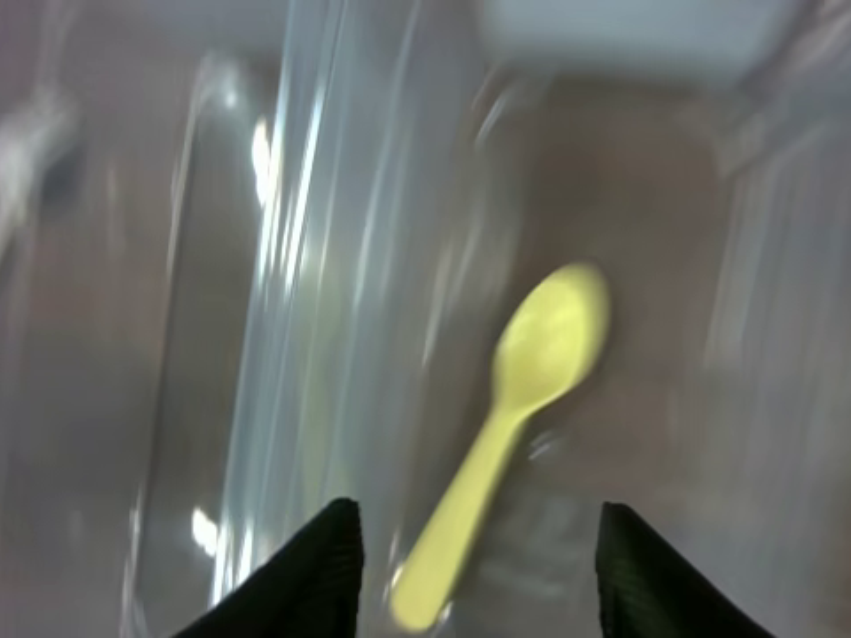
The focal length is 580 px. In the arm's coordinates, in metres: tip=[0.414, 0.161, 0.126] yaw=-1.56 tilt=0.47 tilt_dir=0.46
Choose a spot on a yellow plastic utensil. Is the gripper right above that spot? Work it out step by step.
Yellow plastic utensil: at (552, 337)
Spot straight below the gripper: (553, 404)
Gap right in the picture ~ 0.001 m
Gap up in the picture ~ 0.027 m
Picture right, in the arm's axes = (cos(yaw), sin(yaw)) = (cos(-1.56), sin(-1.56)) = (0.011, -1.000)
Picture up, in the arm's axes = (-sin(yaw), cos(yaw)) = (1.000, 0.011)
Move = gap right * picture right + gap up * picture up = 0.001 * (0.011, -1.000) + 0.027 * (1.000, 0.011) = (0.027, -0.001) m
Goal = tip + move = (0.414, 0.161) + (0.027, -0.001) = (0.441, 0.160) m
Length of the move = sqrt(0.027**2 + (-0.001)**2) = 0.027 m
Lined up (within 0.02 m)? 0.027 >= 0.02, so no
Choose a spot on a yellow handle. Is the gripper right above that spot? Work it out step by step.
Yellow handle: at (431, 569)
Spot straight below the gripper: (553, 404)
Gap right in the picture ~ -0.050 m
Gap up in the picture ~ -0.070 m
Picture right, in the arm's axes = (cos(yaw), sin(yaw)) = (cos(-1.56), sin(-1.56)) = (0.011, -1.000)
Picture up, in the arm's axes = (-sin(yaw), cos(yaw)) = (1.000, 0.011)
Move = gap right * picture right + gap up * picture up = -0.050 * (0.011, -1.000) + (-0.070) * (1.000, 0.011) = (-0.071, 0.049) m
Goal = tip + move = (0.414, 0.161) + (-0.071, 0.049) = (0.343, 0.210) m
Length of the move = sqrt((-0.071)**2 + 0.049**2) = 0.086 m
Lined up (within 0.02 m)? 0.086 >= 0.02, so no
